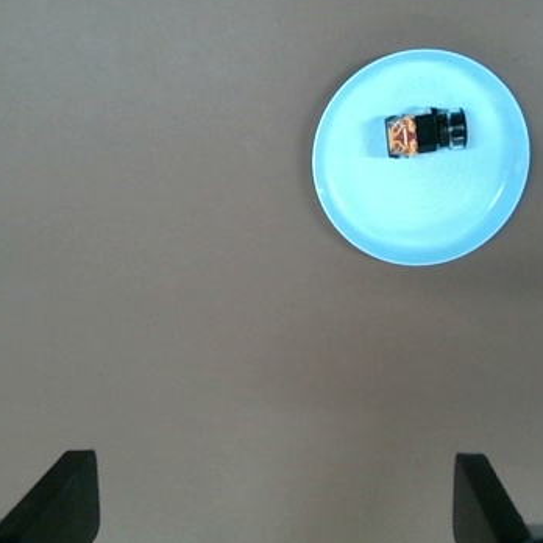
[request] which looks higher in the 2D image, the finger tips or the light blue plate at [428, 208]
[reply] In the 2D image, the light blue plate at [428, 208] appears higher than the finger tips.
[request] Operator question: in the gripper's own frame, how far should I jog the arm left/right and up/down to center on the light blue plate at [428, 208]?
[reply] Shift 11.3 centimeters to the right and 7.3 centimeters up.
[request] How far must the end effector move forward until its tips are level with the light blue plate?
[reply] Around 38.9 centimeters forward.
